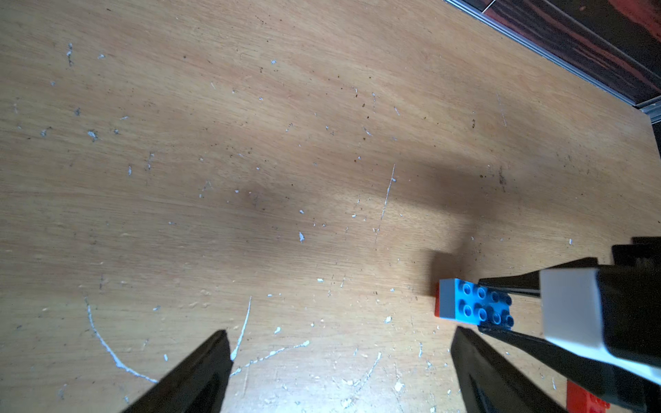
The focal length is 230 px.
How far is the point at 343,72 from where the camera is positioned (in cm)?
25.7

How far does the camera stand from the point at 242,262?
0.185m

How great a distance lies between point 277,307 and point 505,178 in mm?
321

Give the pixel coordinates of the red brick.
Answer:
[437, 308]

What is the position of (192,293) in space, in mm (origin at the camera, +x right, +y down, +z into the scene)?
(-107, 58, 170)

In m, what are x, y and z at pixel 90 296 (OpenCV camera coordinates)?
(-0.162, 0.053, 0.151)

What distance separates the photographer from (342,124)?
0.796 feet

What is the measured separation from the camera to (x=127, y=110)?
0.587ft

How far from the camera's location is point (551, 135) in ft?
1.221

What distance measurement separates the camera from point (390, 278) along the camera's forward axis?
226 mm

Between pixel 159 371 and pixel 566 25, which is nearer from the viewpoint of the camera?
pixel 159 371

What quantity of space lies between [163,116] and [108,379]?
0.574 feet

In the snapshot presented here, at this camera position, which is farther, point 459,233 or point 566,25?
point 566,25

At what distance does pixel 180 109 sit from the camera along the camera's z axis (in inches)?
7.58

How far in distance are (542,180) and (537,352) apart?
26.6cm

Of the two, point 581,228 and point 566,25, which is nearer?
point 581,228

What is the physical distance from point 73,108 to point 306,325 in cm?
23.0

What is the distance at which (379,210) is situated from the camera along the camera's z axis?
236mm
